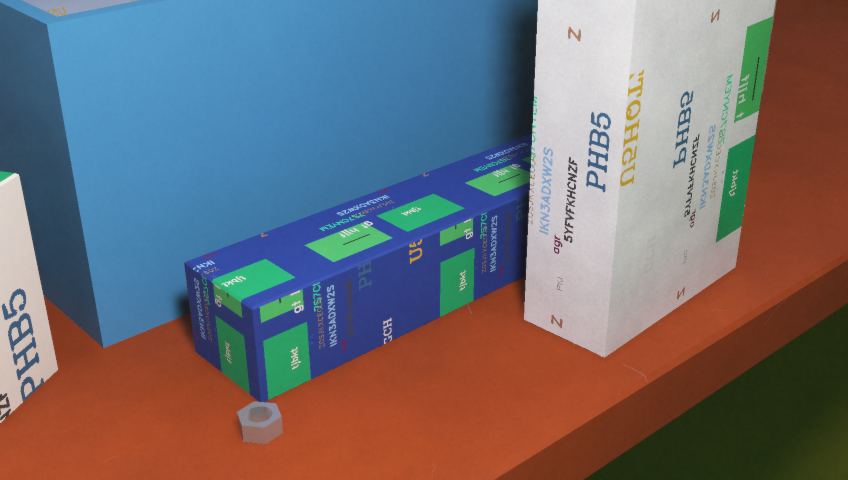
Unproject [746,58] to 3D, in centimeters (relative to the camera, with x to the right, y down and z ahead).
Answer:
(11.6, -6.5, 38.0)

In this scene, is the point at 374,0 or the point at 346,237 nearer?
the point at 346,237

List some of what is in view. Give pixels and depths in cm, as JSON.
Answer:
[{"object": "box", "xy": [361, 271], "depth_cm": 36.2}]

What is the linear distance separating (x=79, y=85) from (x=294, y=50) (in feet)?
0.279

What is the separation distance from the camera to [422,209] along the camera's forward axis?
1.303 feet

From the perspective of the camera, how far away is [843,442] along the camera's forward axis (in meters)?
1.019

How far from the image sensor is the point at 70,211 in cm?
36.5

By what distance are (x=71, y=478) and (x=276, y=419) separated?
2.51 inches

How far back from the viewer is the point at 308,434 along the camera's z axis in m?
0.338

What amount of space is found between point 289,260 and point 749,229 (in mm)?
215

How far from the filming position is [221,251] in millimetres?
368

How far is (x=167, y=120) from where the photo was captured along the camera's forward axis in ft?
1.210

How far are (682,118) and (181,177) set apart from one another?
0.178 meters

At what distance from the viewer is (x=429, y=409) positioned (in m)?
0.350

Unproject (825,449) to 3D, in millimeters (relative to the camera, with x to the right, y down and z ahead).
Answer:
(395, 206, 1038)

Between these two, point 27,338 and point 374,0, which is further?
point 374,0

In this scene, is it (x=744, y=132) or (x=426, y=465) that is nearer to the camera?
(x=426, y=465)

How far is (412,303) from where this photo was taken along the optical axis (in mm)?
386
